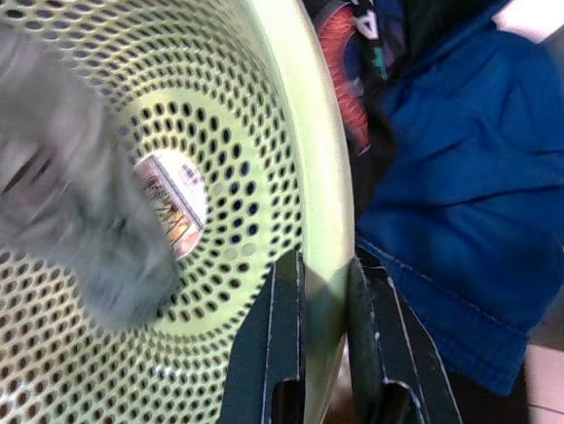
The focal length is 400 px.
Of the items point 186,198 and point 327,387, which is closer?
point 327,387

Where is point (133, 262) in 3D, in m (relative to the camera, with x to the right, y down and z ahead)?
(-0.076, 0.026, 0.205)

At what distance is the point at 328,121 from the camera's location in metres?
0.09

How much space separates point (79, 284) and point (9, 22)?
0.13m

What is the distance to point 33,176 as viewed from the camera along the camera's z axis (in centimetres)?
19.4

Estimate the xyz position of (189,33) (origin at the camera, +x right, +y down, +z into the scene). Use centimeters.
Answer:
(-4.3, -8.3, 18.7)

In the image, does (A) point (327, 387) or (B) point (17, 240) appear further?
(B) point (17, 240)

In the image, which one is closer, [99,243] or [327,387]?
[327,387]

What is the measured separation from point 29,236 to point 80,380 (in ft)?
0.26

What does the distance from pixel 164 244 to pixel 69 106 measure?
3.27 inches

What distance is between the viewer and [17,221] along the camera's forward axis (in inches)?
7.81

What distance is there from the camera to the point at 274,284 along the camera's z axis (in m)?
0.09

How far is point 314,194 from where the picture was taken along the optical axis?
0.09 meters

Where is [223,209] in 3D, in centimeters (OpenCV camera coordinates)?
(-3.0, -0.2, 20.1)

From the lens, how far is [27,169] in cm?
19.2

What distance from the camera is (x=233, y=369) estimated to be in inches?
2.80

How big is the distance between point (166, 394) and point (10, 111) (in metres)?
0.15

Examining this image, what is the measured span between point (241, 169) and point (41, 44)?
11.5 cm

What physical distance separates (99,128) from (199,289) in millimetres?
97

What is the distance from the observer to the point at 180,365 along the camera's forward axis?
19.8 cm

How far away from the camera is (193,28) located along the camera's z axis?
183 millimetres
